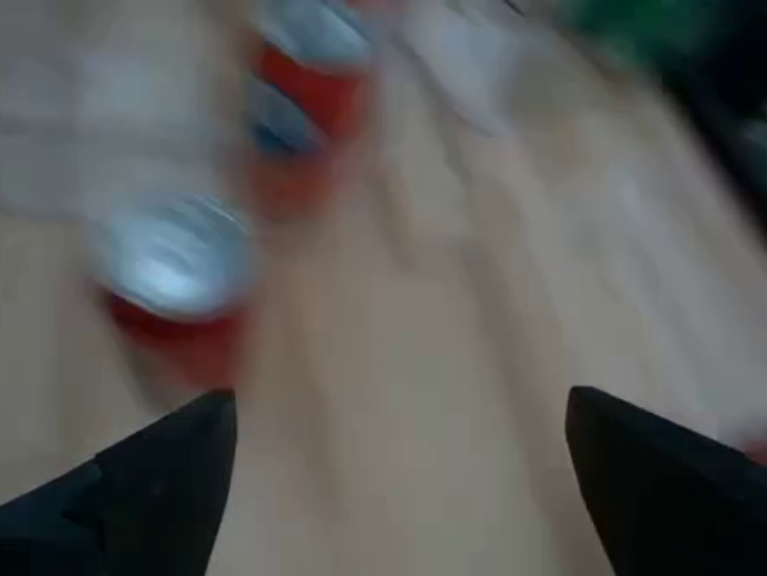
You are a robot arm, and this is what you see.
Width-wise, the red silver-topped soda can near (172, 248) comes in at 5.3 centimeters.
